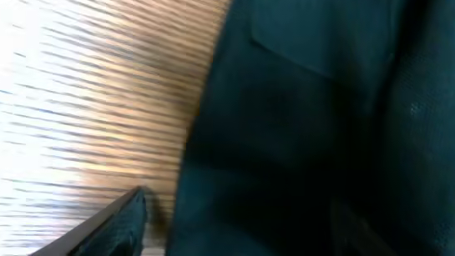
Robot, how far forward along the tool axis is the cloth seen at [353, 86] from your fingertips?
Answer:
1.7 in
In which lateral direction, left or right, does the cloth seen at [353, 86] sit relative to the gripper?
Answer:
Right
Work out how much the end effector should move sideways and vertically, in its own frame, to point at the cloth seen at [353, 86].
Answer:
2.0 in right / 1.1 in up
